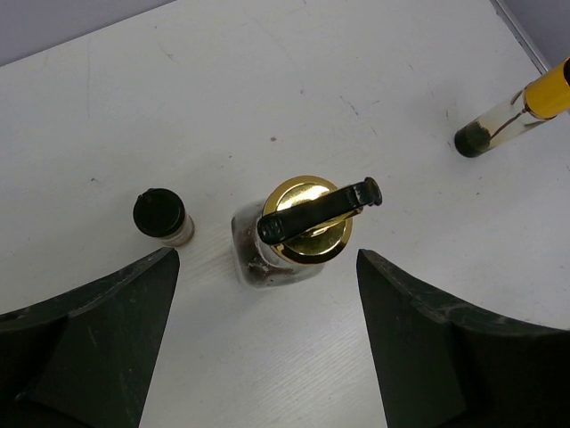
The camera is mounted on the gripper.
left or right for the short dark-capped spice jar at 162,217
My answer: left.
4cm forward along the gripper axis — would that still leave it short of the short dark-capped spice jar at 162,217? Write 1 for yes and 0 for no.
1
